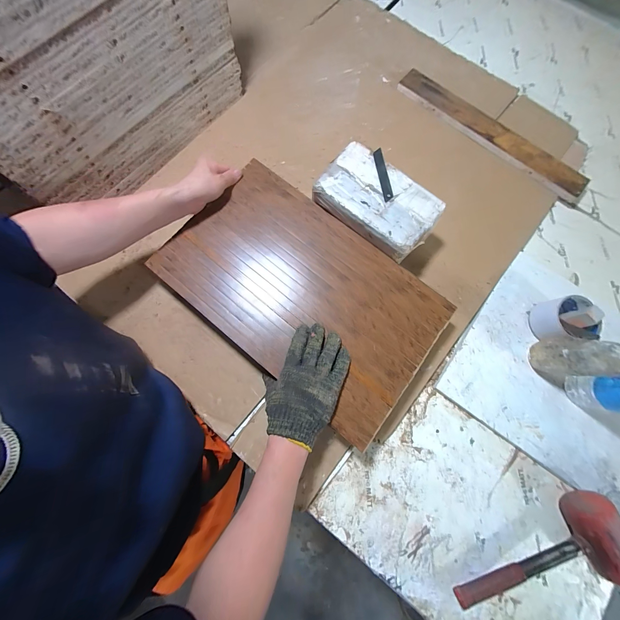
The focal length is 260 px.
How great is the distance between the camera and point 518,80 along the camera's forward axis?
638 mm

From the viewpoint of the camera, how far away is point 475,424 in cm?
46.9

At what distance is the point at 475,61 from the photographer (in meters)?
0.653

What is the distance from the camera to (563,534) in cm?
42.7

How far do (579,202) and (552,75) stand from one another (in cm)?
34.6

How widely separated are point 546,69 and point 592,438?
0.837 meters

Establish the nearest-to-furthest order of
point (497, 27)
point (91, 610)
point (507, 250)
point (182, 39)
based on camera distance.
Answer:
point (91, 610)
point (182, 39)
point (507, 250)
point (497, 27)

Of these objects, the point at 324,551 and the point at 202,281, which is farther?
the point at 324,551

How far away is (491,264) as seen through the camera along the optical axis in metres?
0.526

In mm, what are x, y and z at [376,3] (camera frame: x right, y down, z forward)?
(170, -778, 669)

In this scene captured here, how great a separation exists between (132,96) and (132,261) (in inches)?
10.74

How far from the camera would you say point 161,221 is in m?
0.416

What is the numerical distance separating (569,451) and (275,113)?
2.918 ft

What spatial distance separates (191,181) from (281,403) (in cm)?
37.0

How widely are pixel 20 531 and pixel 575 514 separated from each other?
66.2 cm

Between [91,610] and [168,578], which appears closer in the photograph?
[91,610]

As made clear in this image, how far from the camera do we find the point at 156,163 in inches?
21.13

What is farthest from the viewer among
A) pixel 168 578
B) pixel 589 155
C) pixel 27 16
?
pixel 589 155

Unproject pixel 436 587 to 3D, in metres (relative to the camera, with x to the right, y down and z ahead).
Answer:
(0.197, 0.432, 0.411)

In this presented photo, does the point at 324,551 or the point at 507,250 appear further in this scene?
the point at 324,551

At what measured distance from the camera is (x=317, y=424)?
0.375m

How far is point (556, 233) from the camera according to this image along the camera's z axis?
55.6 cm

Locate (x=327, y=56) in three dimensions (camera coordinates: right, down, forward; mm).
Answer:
(43, -615, 639)
